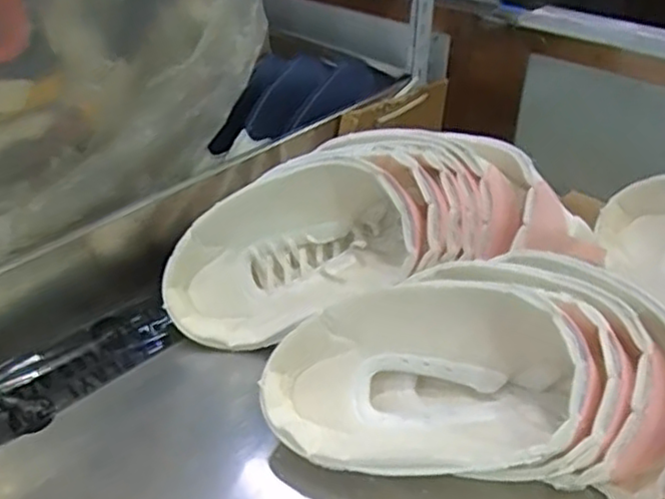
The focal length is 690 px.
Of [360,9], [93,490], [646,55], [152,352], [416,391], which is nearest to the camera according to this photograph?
[93,490]

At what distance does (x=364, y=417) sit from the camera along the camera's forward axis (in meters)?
0.52

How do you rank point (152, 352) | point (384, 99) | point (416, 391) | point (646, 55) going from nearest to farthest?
1. point (416, 391)
2. point (152, 352)
3. point (646, 55)
4. point (384, 99)

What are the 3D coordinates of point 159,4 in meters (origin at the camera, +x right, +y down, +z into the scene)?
(-0.151, -0.214, 0.601)

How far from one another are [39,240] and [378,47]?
2.311 ft

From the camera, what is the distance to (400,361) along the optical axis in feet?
1.76

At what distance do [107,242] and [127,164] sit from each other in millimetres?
71

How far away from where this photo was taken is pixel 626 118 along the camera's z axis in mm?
736

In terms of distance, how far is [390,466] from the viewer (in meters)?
0.46

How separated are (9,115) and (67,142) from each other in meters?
0.06

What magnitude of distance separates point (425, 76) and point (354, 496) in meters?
0.55

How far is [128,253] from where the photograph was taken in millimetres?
623

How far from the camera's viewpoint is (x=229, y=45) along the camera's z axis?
696mm

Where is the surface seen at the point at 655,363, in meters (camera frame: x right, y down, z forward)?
(0.207, 0.073, 0.441)

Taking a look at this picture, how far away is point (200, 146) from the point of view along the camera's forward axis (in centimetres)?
67.6

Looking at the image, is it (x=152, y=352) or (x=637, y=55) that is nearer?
(x=152, y=352)

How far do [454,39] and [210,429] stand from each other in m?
0.58

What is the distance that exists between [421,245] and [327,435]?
19.0 centimetres

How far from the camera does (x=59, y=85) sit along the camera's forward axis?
20.48 inches

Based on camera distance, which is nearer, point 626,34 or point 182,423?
point 182,423

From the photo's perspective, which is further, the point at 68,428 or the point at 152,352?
the point at 152,352

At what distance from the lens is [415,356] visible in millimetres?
533

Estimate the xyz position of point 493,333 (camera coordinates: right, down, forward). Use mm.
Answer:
(121, 63, 517)
